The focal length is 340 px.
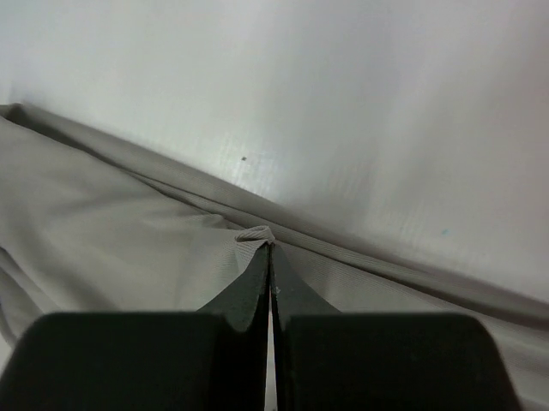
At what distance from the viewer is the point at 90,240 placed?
23.8 cm

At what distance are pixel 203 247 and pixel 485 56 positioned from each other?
0.193m

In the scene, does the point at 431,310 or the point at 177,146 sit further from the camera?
the point at 177,146

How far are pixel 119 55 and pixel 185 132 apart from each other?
0.071m

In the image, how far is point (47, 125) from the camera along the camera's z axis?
0.810 feet

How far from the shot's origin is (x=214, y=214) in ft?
0.724

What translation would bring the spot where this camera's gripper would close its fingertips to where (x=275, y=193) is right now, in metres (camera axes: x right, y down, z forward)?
(0.004, -0.029, 0.065)

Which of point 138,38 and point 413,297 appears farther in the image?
point 138,38

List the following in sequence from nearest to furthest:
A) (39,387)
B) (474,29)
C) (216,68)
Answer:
1. (39,387)
2. (474,29)
3. (216,68)

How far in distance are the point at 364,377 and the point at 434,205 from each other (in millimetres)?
184

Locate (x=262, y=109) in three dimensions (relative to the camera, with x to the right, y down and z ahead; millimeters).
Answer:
(-7, -60, 208)

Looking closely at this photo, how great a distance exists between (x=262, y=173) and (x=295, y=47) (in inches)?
3.05

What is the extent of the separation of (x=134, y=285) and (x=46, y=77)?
0.541ft

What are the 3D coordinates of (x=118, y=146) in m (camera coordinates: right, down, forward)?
(-0.109, -0.042, 0.236)

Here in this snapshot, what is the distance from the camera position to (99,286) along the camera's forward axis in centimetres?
24.4

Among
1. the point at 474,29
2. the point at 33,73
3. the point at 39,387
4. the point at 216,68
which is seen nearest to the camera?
the point at 39,387

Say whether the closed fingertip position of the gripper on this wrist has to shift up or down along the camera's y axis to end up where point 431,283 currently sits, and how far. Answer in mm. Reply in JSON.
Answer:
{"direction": "down", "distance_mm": 25}

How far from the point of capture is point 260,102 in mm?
208

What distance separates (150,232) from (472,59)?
8.62 inches

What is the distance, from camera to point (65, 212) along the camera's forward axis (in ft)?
0.786

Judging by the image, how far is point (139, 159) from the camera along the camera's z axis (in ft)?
0.766

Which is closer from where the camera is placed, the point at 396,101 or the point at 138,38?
the point at 396,101

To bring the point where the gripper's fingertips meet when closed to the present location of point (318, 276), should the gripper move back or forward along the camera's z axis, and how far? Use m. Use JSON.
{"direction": "forward", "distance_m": 0.060}

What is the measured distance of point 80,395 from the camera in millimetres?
29

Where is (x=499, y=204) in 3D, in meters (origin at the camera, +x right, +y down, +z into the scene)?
(0.126, -0.001, 0.184)

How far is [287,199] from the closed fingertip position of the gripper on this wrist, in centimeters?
7.0

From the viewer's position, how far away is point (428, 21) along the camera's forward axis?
178 millimetres
